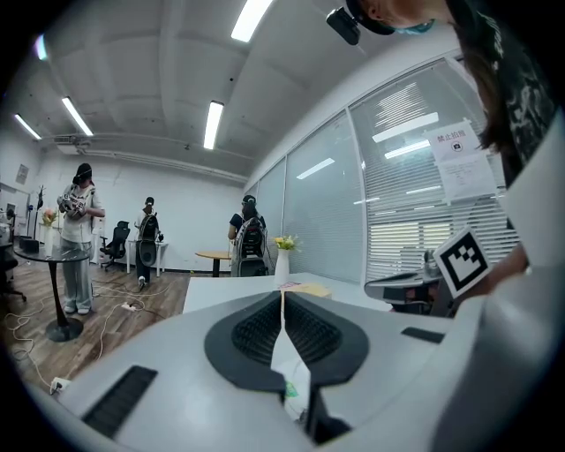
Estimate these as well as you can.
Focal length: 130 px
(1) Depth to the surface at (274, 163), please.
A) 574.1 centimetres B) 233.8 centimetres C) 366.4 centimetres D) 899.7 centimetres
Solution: B) 233.8 centimetres
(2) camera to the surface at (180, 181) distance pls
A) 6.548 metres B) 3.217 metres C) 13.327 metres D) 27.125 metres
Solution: B) 3.217 metres
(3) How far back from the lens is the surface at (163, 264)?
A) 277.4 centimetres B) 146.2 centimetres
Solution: A) 277.4 centimetres
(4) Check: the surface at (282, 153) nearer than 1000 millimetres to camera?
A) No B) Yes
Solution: A) No
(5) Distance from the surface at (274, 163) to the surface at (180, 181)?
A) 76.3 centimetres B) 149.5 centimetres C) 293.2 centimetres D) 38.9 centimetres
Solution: C) 293.2 centimetres
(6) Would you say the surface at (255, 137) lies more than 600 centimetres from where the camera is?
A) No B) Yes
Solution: A) No
